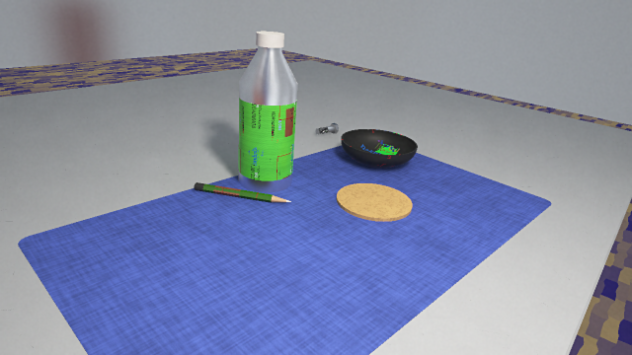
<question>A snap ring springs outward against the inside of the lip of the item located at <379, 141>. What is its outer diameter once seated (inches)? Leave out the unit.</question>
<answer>4.1</answer>
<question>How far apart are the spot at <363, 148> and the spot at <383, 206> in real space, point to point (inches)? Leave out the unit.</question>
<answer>7.0</answer>
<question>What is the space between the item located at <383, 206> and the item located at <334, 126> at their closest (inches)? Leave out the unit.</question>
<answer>7.3</answer>
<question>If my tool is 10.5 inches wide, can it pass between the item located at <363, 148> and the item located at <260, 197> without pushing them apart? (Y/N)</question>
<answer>N</answer>
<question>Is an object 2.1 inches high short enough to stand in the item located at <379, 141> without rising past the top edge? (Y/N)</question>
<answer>N</answer>
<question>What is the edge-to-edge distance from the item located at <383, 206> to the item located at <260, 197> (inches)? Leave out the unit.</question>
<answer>2.1</answer>
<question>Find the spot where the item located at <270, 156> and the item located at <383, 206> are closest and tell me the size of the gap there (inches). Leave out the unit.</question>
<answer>2.3</answer>
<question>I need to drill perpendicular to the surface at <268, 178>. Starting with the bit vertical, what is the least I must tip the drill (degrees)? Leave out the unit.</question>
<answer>89</answer>
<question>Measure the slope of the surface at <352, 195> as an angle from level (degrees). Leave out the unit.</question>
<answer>0</answer>
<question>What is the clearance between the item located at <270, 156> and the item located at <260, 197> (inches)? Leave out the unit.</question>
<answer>0.6</answer>
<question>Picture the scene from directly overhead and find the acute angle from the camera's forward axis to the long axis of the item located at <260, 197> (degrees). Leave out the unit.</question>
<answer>81</answer>
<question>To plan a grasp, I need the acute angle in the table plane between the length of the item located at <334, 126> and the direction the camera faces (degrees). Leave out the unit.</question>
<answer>49</answer>
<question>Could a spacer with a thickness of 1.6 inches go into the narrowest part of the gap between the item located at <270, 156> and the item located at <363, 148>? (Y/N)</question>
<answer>Y</answer>
